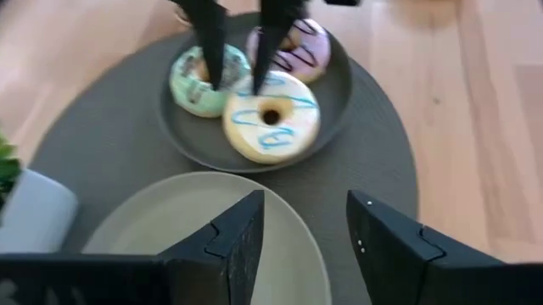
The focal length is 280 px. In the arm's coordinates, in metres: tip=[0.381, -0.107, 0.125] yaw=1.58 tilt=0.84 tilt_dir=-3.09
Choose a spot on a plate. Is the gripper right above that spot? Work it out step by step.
Plate: pixel (170, 208)
Where the gripper would land: (294, 251)
Gap right in the image: about -0.109 m
Gap up in the image: about 0.037 m
Image right, in the arm's axes = (cos(yaw), sin(yaw)) = (cos(1.58), sin(1.58)) = (-0.009, 1.000)
Image up, in the arm's axes = (-sin(yaw), cos(yaw)) = (-1.000, -0.009)
Move = gap right * image right + gap up * image up = -0.109 * (-0.009, 1.000) + 0.037 * (-1.000, -0.009) = (-0.036, -0.109) m
New position = tip + move = (0.381, -0.107) + (-0.036, -0.109) = (0.345, -0.216) m
Distance to move = sqrt((-0.036)^2 + (-0.109)^2) = 0.115 m
Lined up (within 0.02 m)? 0.115 >= 0.02, so no
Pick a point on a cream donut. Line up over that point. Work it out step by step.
Cream donut: pixel (270, 119)
Where the gripper would land: (294, 251)
Gap right in the image: about -0.020 m
Gap up in the image: about 0.114 m
Image right, in the arm's axes = (cos(yaw), sin(yaw)) = (cos(1.58), sin(1.58)) = (-0.009, 1.000)
Image up, in the arm's axes = (-sin(yaw), cos(yaw)) = (-1.000, -0.009)
Move = gap right * image right + gap up * image up = -0.020 * (-0.009, 1.000) + 0.114 * (-1.000, -0.009) = (-0.114, -0.021) m
New position = tip + move = (0.381, -0.107) + (-0.114, -0.021) = (0.267, -0.128) m
Distance to move = sqrt((-0.114)^2 + (-0.021)^2) = 0.116 m
Lined up before moving (within 0.02 m)? 0.116 >= 0.02, so no
